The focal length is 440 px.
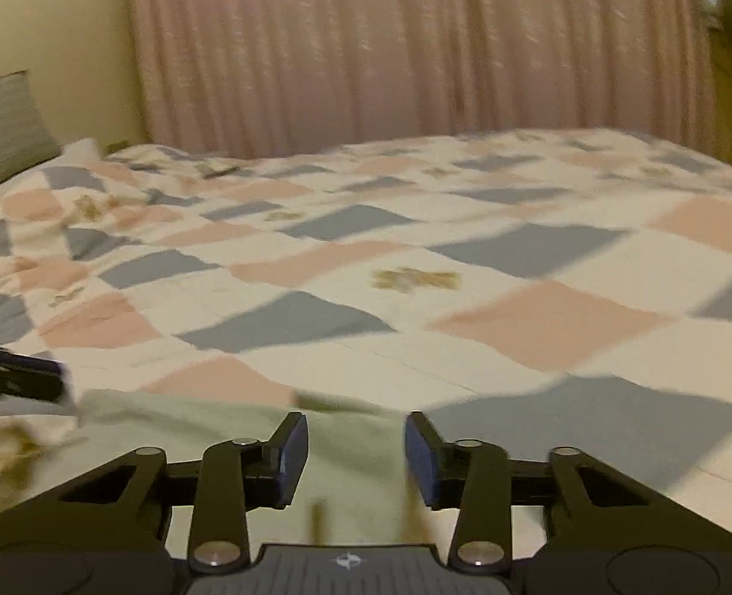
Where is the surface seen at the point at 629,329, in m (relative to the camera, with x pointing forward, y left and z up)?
(0.302, -0.202, -0.022)

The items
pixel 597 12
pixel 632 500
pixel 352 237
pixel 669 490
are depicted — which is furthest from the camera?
pixel 597 12

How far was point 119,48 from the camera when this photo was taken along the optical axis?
165.2cm

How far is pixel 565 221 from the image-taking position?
1.597ft

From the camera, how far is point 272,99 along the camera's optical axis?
177.9 centimetres

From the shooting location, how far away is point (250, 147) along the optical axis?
1879 millimetres

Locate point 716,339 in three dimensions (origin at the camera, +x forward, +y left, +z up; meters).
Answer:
(0.263, -0.266, -0.026)

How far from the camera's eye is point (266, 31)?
165.5cm

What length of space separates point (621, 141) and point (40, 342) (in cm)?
129.5

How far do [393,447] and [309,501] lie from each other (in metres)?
0.052

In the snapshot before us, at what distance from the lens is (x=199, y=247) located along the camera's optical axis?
61.0 cm

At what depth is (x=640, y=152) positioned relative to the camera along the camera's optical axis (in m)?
0.930

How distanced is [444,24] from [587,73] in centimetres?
60.1

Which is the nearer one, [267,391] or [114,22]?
[267,391]

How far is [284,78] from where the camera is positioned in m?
1.737

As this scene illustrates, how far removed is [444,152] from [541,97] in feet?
2.850

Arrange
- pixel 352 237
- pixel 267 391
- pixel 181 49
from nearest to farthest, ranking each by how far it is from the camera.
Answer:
pixel 267 391 < pixel 352 237 < pixel 181 49

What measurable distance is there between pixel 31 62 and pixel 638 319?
6.550 feet

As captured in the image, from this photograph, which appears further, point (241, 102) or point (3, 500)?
point (241, 102)

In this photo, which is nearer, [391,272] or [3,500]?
[3,500]

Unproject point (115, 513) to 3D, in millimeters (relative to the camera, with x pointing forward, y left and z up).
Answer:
(59, 41, -35)

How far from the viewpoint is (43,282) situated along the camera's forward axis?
56.8 cm

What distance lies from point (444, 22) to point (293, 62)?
642mm
